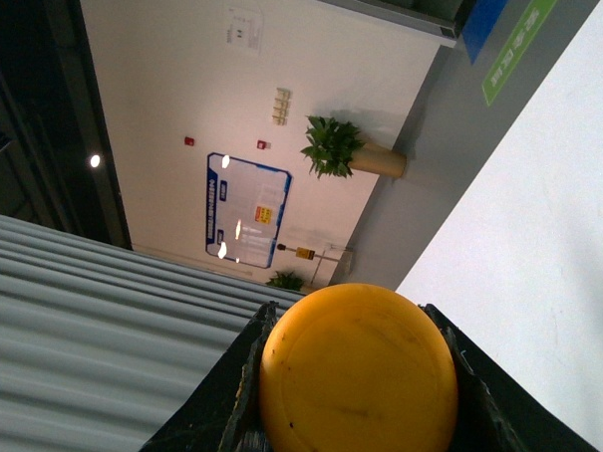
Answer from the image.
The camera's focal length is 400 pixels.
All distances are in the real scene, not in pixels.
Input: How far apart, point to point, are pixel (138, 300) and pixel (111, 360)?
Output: 24.6 centimetres
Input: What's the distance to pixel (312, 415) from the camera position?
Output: 6.8 centimetres
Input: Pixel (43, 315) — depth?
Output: 146.6 centimetres
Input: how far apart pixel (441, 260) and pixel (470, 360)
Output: 58.4 centimetres
